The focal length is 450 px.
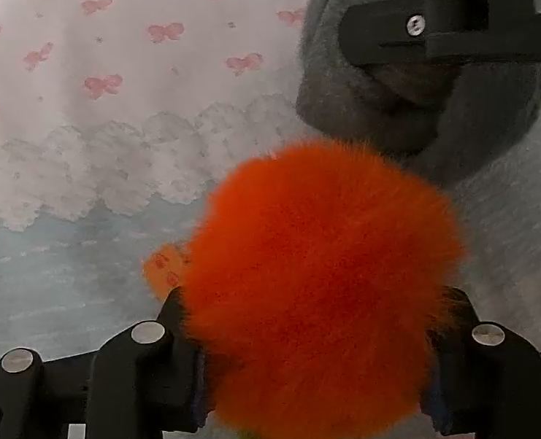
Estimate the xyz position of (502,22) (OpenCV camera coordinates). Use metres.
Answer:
(0.041, -0.034, 0.067)

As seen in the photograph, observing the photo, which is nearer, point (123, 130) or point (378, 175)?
point (378, 175)

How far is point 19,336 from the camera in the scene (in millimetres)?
129

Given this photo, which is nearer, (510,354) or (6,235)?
(510,354)

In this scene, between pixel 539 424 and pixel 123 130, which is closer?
pixel 539 424

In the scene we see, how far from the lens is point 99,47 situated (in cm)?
17.2

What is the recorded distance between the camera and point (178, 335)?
87 mm

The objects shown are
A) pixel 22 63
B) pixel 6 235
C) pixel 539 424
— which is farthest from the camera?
pixel 22 63

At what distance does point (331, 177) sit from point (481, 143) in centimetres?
5.9

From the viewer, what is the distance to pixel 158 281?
0.139 metres

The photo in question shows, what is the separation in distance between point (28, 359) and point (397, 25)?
11.4cm

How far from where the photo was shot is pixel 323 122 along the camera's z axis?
148 millimetres

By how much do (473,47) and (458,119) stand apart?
0.165 feet

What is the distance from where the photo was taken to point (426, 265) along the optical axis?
0.087m

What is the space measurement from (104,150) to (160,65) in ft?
0.140

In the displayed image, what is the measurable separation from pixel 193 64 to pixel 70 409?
13.9 centimetres

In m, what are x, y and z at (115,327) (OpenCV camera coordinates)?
(-0.049, 0.035, 0.135)

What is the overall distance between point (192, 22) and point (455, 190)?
13.0 centimetres

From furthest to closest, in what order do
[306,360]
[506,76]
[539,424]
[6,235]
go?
[6,235]
[506,76]
[306,360]
[539,424]

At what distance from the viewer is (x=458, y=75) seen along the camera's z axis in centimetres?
11.5

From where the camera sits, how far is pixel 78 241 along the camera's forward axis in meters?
0.143

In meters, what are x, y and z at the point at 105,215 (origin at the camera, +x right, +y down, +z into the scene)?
(-0.056, 0.000, 0.148)

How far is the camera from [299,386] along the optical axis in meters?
0.081
